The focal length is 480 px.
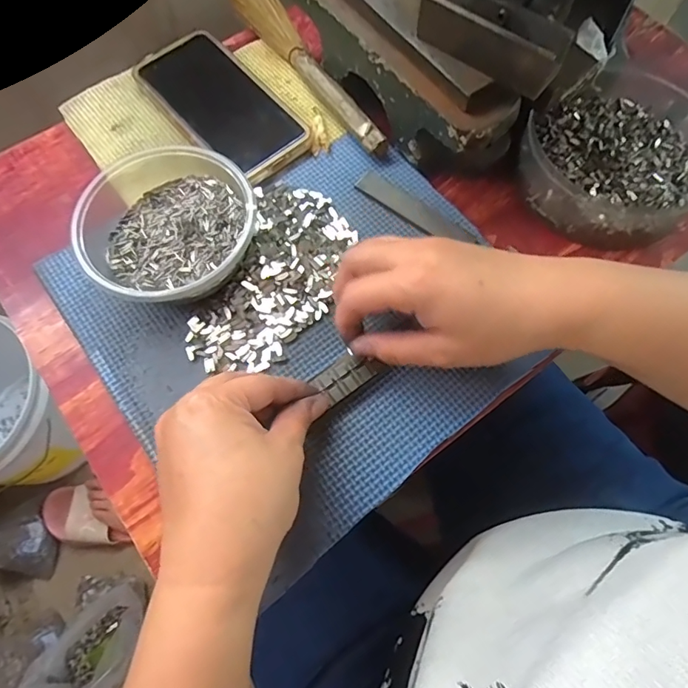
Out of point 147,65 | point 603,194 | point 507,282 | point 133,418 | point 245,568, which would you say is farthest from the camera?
point 147,65

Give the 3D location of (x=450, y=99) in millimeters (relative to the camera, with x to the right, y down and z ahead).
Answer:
(70, -159, 312)

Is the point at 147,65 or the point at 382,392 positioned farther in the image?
the point at 147,65

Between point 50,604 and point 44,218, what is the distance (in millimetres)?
795

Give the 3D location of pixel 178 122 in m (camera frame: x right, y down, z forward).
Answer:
(-0.133, -0.178, 0.384)

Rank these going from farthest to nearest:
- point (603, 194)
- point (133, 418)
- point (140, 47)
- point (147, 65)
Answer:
point (140, 47), point (147, 65), point (603, 194), point (133, 418)

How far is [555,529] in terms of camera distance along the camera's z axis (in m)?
0.363

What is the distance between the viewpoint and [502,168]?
1.262 ft

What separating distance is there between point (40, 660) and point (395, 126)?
913 mm

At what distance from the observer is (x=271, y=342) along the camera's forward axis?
12.58 inches

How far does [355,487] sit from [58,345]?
0.231 m

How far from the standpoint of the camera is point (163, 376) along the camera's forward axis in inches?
12.48

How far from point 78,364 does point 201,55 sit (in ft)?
0.903

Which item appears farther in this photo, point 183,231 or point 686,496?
point 686,496

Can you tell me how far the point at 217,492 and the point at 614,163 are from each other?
35.6 centimetres

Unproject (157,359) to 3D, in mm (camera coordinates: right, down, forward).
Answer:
(-125, 11, 321)

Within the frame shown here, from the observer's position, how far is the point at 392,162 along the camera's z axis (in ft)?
1.245

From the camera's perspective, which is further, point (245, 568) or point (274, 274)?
point (274, 274)

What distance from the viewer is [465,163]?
379 millimetres

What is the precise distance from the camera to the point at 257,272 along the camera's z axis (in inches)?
12.97

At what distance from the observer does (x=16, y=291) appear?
1.156 ft

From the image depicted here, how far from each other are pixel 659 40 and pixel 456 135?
0.942ft

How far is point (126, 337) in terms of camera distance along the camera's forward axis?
1.074ft
